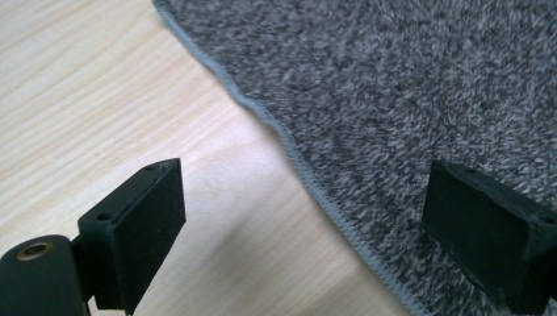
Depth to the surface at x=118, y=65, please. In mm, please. 162 mm.
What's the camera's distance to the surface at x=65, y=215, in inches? 5.2 in.
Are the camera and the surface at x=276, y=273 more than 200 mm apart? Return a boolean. False
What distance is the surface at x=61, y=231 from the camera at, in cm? 12.8 cm.
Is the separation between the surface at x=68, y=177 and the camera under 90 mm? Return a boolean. False
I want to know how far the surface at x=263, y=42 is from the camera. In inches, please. 6.1 in.
